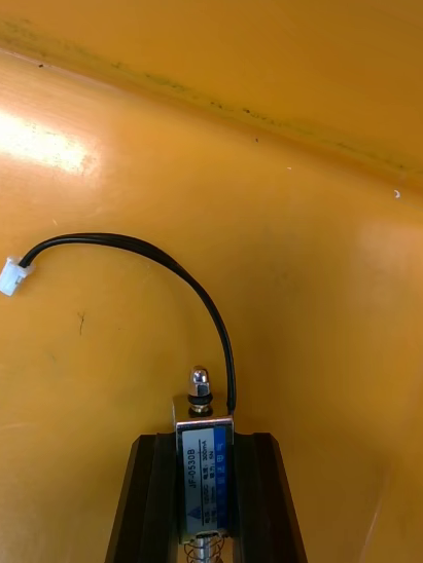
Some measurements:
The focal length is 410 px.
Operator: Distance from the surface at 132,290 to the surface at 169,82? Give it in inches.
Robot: Roughly 2.0 in in a straight line.
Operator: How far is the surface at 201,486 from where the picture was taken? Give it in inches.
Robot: Close to 3.8 in.
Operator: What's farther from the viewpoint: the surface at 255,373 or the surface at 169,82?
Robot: The surface at 255,373 sits farther back.
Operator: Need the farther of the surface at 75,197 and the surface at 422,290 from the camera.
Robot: The surface at 422,290, by depth.
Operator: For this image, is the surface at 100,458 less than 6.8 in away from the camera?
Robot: Yes.
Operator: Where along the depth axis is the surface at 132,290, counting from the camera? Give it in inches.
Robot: Roughly 4.0 in.
